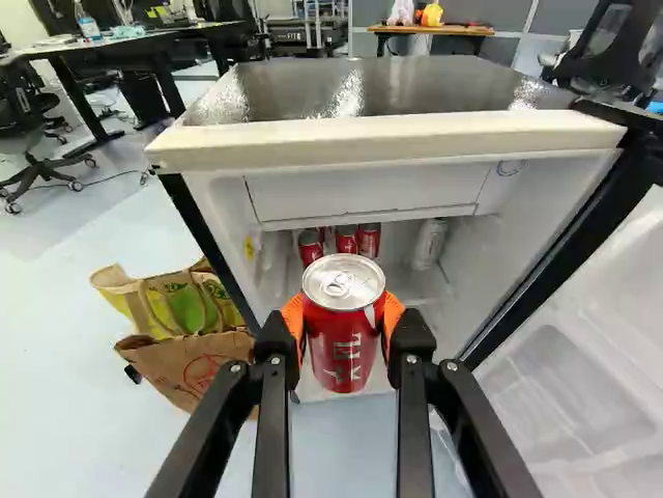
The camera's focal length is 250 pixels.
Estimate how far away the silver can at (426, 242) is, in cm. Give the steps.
Actual size ≈ 6.0 cm
Edges: (416, 240), (442, 247)
Size in pixels = √((442 − 416)² + (247 − 240)²) = 27 px
Distance = focal length × actual size ÷ size in pixels = 250 × 6.0 ÷ 27 = 55.6 cm
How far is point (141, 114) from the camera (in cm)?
263.2
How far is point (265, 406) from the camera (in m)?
0.104
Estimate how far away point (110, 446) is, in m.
0.698
